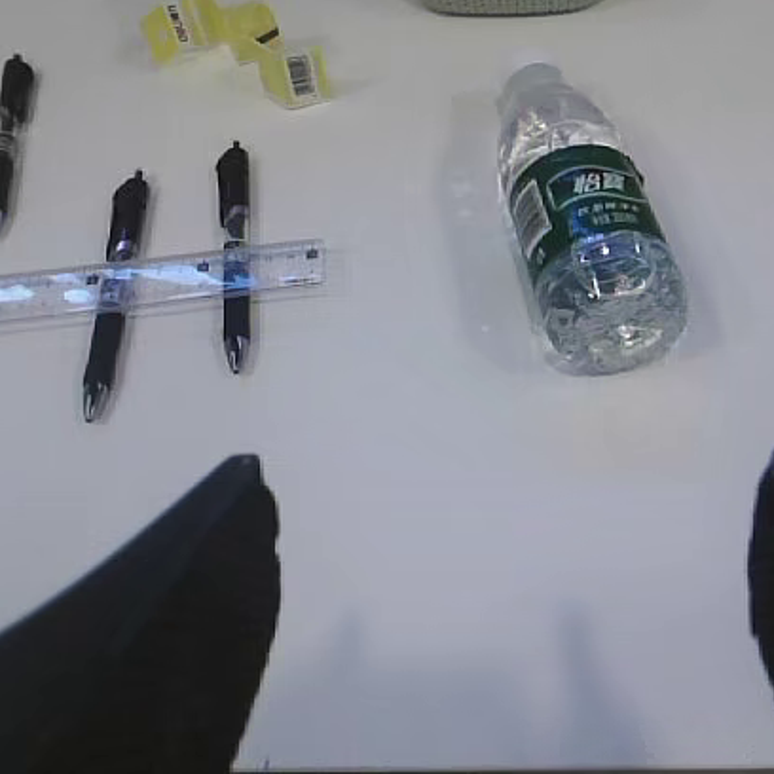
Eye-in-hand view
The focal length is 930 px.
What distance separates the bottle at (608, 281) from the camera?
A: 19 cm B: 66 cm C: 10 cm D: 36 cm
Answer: D
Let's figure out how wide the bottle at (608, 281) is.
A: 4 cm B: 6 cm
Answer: B
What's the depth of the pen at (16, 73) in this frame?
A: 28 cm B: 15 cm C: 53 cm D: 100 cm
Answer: C
